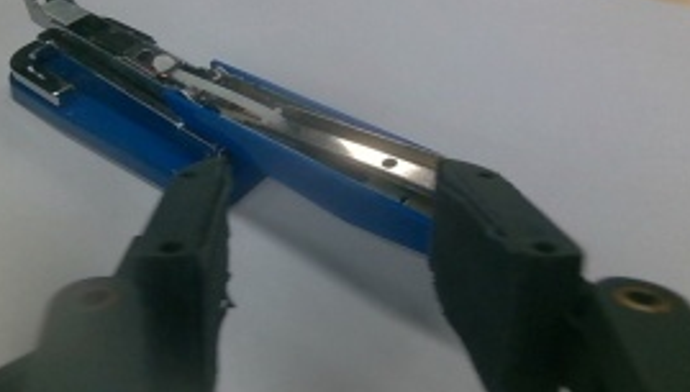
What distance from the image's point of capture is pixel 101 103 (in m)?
0.208

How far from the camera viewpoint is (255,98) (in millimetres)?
177

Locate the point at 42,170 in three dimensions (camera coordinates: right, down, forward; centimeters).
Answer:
(-11.4, -0.9, 19.7)

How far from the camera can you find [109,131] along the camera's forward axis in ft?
0.658

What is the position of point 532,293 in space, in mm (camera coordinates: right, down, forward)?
(23, 12, 74)

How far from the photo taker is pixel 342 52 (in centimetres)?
25.5

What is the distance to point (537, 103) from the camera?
22.8cm

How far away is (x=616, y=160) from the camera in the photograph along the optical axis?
0.675 ft

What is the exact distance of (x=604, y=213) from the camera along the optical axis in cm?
18.8

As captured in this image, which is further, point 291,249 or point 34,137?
point 34,137

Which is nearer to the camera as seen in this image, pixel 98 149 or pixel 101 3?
pixel 98 149

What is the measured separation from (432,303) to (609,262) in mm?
55

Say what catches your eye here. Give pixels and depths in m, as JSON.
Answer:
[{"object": "stapler", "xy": [237, 119], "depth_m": 0.170}]

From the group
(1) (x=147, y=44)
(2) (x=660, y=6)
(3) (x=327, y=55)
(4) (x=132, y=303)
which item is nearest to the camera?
(4) (x=132, y=303)

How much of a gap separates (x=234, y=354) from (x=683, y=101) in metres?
0.196

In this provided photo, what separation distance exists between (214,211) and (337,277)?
8.6 cm

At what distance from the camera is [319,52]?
0.255 meters

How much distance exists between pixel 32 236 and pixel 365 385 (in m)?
0.119
